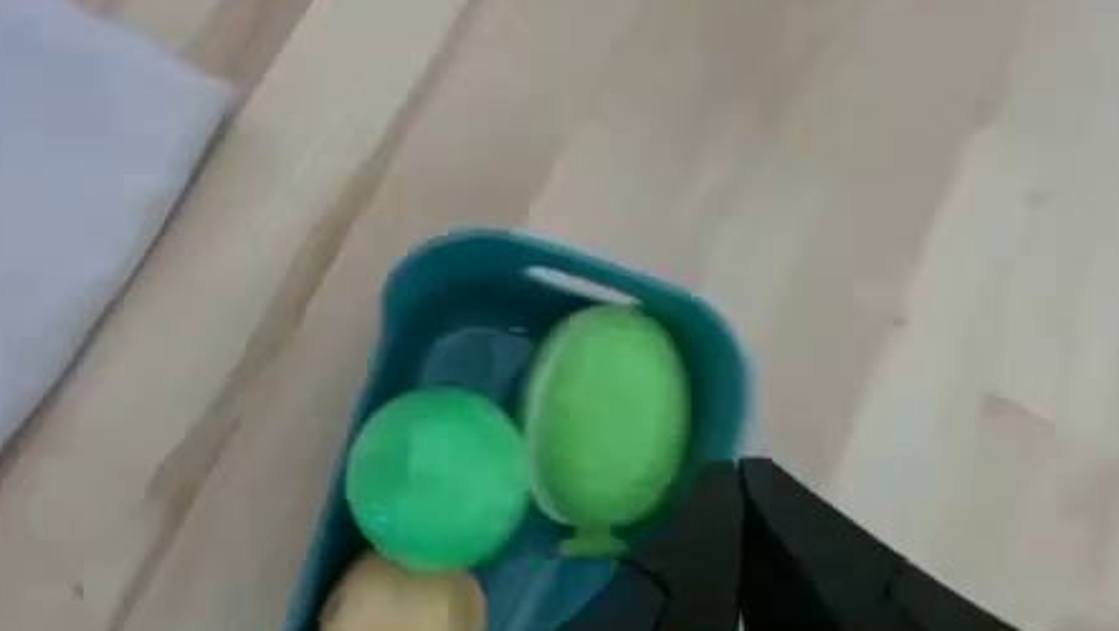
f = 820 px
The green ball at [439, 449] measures 4.5 cm across.
